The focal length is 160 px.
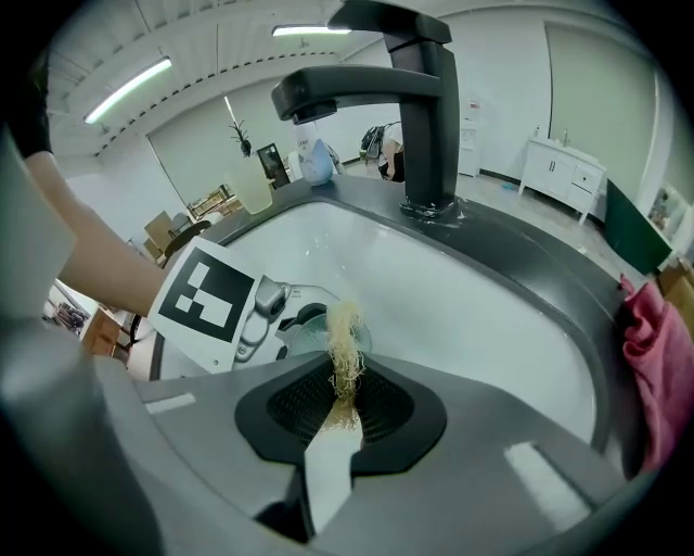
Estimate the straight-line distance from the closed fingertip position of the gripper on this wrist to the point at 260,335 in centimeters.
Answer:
6.7

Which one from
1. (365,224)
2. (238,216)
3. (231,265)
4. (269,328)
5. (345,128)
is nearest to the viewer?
(231,265)

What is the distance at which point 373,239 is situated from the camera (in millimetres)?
185

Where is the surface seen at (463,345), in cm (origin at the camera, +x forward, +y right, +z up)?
(9.3, 7.9, -5.1)

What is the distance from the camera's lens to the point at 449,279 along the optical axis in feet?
0.407

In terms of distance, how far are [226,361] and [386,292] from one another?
5.28 inches

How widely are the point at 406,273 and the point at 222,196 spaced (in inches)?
163.55

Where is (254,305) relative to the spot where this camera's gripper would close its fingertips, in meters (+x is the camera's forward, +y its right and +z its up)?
(0.016, -0.069, 0.026)

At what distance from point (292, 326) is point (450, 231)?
174 millimetres

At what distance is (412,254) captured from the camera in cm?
15.1

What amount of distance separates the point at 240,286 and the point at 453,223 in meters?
0.193

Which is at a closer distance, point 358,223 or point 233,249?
point 358,223

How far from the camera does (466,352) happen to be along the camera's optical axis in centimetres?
9.0

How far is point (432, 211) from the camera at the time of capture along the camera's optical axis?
14.5 centimetres

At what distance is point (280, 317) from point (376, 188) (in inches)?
8.85

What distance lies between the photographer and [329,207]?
26.5 cm

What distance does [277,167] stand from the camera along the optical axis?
286.6cm

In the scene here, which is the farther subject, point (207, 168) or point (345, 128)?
point (345, 128)

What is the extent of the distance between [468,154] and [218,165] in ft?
15.330

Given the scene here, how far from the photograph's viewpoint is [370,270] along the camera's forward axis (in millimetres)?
164

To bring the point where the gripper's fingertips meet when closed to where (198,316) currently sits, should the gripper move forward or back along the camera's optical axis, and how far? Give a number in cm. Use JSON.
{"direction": "back", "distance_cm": 2.3}

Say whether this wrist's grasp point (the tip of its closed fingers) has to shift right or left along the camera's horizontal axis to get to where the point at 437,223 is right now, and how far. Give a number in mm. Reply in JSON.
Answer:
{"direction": "right", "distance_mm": 94}

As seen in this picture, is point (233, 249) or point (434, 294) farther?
point (233, 249)

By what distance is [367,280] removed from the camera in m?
0.159

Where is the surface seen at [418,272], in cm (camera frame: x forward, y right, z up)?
(14.1, 6.4, 0.0)

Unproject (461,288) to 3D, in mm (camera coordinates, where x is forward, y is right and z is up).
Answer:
(116, 91, -13)

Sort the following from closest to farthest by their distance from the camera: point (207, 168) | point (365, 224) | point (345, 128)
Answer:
point (365, 224) → point (207, 168) → point (345, 128)
